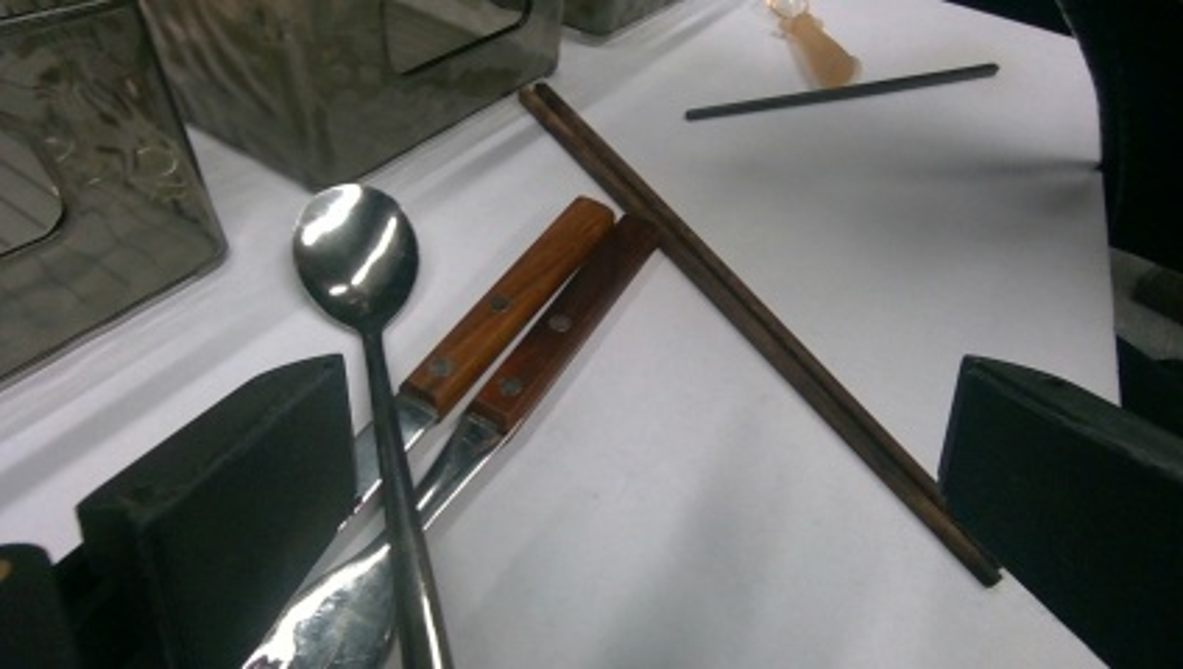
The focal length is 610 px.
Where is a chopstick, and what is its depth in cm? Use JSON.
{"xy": [704, 268], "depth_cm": 20.6}
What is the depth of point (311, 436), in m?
0.077
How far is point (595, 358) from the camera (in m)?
0.178
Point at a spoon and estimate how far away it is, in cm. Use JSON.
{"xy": [355, 246], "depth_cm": 18.0}
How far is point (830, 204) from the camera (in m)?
0.252
